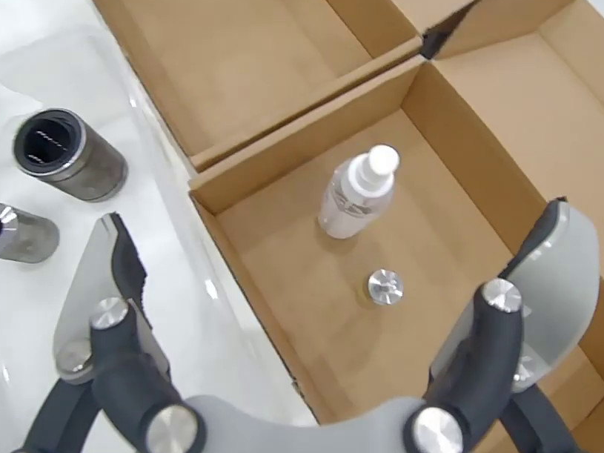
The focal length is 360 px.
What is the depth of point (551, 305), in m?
0.083
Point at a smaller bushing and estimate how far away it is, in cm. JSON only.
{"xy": [9, 233], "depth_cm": 23.3}
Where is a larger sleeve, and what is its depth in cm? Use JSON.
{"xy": [67, 156], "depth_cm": 23.5}
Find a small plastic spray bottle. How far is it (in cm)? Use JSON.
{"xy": [358, 190], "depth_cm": 19.7}
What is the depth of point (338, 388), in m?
0.268
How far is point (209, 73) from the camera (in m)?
0.333
